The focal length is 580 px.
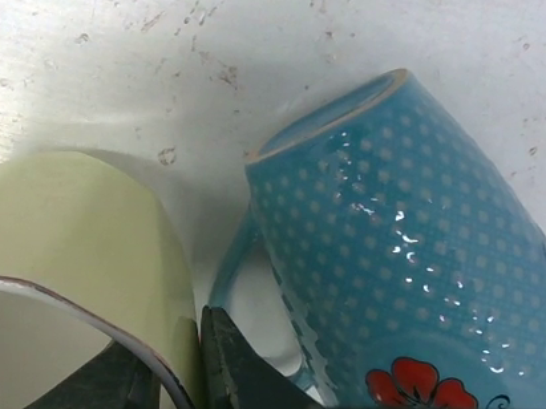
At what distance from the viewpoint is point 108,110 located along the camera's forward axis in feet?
0.619

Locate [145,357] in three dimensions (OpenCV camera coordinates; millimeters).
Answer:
(-22, 26, 95)

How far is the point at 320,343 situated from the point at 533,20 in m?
0.129

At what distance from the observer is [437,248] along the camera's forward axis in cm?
14.6

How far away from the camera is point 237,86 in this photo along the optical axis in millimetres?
194

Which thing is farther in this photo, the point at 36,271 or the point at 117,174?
the point at 117,174

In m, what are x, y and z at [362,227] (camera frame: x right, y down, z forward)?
(0.021, 0.006, 0.147)

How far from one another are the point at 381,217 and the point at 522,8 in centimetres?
10.3

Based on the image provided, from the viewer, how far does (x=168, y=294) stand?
0.401 feet

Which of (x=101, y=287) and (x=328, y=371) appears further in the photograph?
(x=328, y=371)

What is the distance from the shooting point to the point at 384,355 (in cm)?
15.2

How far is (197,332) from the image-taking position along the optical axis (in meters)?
0.135

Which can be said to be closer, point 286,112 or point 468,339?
point 468,339

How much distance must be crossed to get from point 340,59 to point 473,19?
0.045 metres

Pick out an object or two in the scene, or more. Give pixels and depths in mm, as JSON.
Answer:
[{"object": "blue mug", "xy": [429, 271], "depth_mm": 146}]

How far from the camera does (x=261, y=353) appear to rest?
23.0 cm

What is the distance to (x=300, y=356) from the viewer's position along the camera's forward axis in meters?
0.233

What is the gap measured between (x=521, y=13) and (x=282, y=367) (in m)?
0.151
